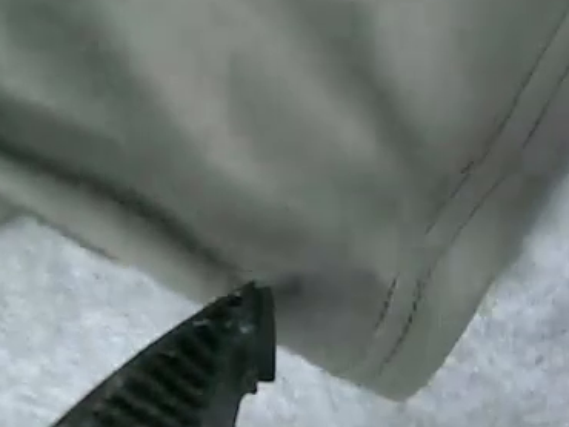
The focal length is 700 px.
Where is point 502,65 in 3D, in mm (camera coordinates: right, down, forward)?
(43, -29, 136)

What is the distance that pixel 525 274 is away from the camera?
166mm

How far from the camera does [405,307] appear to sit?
16.8 centimetres

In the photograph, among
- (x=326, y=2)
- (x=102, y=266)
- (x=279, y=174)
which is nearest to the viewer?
(x=326, y=2)

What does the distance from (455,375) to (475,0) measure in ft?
0.34

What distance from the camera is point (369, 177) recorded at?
0.493ft

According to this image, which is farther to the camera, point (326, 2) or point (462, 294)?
point (462, 294)

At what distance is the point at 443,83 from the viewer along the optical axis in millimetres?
137

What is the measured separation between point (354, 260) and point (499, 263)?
3.4 centimetres

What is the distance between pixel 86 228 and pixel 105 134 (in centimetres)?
2.3

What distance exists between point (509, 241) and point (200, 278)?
73mm

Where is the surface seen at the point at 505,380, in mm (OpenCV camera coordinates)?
(60, 45, 187)

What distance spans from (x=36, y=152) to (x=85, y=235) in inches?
0.84

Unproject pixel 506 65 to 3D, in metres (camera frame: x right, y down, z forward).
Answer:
(0.044, -0.029, 0.137)

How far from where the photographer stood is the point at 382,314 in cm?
17.0

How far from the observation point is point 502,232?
0.511 ft

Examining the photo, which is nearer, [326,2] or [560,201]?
[326,2]

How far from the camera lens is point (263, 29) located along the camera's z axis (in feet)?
0.45

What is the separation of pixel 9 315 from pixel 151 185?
6.6 cm

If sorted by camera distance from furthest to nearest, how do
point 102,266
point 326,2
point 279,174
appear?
point 102,266, point 279,174, point 326,2

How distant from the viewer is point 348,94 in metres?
0.14

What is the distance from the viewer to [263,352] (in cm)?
13.0

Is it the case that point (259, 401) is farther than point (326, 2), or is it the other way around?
point (259, 401)
